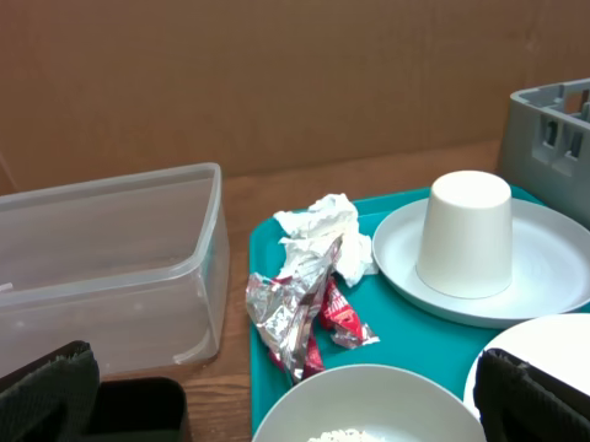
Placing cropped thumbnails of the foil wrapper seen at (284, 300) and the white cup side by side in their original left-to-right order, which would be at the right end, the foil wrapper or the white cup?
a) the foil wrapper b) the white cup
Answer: b
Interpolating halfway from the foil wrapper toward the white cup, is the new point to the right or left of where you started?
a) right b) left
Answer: a
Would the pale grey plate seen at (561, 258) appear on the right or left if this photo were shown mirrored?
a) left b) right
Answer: a
